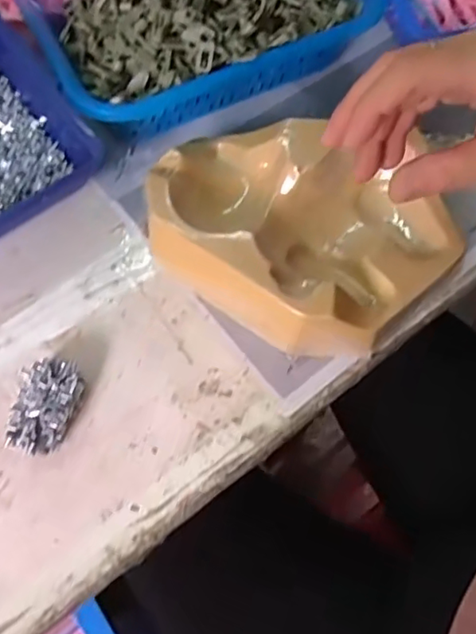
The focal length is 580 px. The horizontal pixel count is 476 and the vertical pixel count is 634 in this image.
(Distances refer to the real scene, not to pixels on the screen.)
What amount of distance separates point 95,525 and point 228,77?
30.3cm

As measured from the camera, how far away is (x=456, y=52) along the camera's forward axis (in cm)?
25.9

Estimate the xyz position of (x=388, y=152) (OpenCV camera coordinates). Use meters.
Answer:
(0.084, -0.093, 0.325)

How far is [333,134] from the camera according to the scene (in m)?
0.290

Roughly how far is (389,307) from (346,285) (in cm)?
3.0

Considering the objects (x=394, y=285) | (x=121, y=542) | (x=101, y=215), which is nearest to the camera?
(x=121, y=542)

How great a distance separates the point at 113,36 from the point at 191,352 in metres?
0.234

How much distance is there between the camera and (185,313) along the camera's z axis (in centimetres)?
38.0

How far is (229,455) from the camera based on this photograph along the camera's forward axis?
13.63 inches

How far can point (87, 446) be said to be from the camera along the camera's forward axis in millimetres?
345

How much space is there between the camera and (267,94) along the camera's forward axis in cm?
44.8

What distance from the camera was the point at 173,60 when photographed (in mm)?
396

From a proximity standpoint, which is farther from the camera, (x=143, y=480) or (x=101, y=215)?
(x=101, y=215)

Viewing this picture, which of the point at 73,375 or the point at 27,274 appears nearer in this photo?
the point at 73,375

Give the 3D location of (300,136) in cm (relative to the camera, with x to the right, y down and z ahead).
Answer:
(4.0, -11.7, 37.0)

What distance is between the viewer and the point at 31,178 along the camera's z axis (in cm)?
39.4

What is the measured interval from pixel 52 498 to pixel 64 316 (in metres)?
0.112

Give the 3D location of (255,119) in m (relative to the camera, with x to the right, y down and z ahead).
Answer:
(0.014, -0.157, 0.451)

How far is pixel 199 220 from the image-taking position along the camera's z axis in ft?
1.170

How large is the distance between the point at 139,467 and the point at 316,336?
0.431ft

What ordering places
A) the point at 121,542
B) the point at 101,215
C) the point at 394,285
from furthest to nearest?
1. the point at 101,215
2. the point at 394,285
3. the point at 121,542

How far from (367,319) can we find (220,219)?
11.1cm

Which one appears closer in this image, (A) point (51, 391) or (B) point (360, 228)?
(A) point (51, 391)
